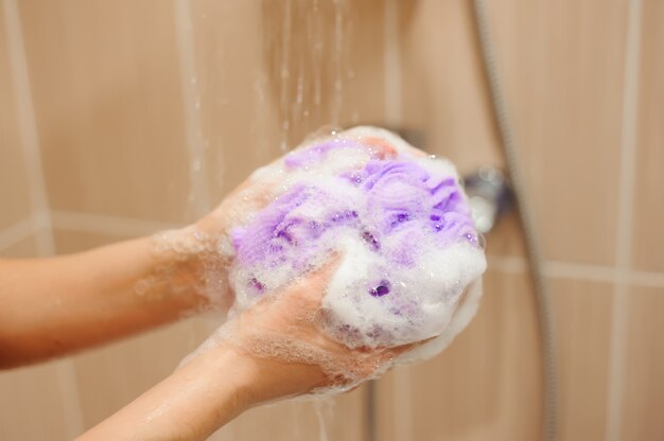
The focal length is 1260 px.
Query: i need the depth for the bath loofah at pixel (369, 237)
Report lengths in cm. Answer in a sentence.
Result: Seen from the camera, the bath loofah at pixel (369, 237) lies at a depth of 69.9 centimeters.
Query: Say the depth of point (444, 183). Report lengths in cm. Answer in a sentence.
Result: Seen from the camera, point (444, 183) lies at a depth of 70.7 centimeters.
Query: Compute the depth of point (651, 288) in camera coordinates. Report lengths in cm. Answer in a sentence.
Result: Point (651, 288) has a depth from the camera of 88.9 centimeters.
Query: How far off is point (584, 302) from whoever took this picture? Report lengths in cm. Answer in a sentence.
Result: The z-distance from the camera to point (584, 302) is 91.2 centimeters.
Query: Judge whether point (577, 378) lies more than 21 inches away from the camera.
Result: Yes
